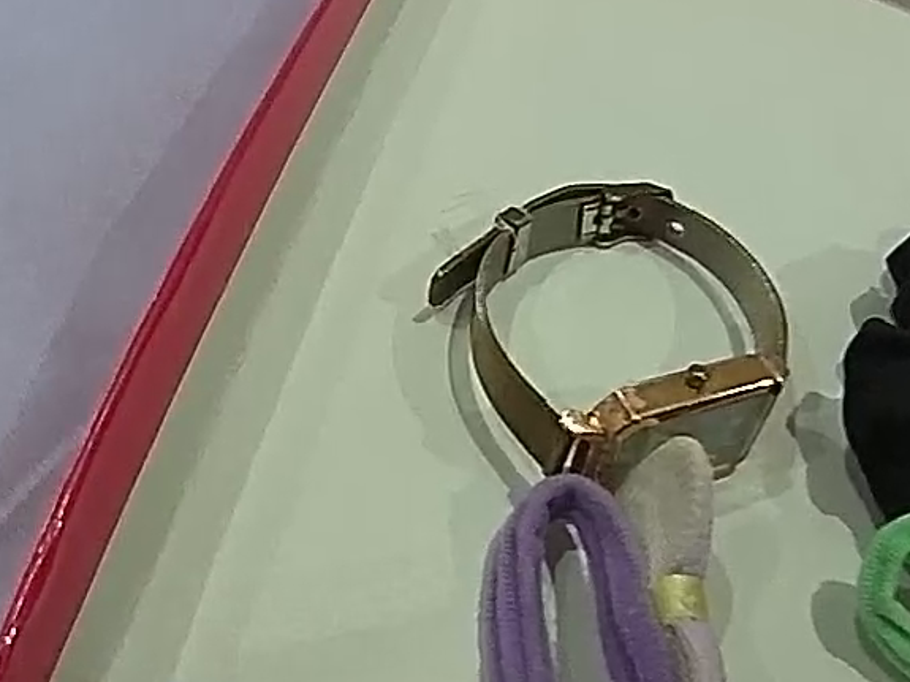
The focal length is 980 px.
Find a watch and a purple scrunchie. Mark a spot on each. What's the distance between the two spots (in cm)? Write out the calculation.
Watch: at (714, 404), depth ≈ 13.9 cm
Purple scrunchie: at (513, 575), depth ≈ 14.1 cm
Offset across the image ≈ 4.0 cm
Depth offset = 14.1 - 13.9 = 0.2 cm
Total distance = √(offset across the image² + depth offset²) = √(4.0² + 0.2²) = 4.0 cm
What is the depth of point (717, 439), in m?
0.15
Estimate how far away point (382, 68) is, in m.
0.19
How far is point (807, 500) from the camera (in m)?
0.16
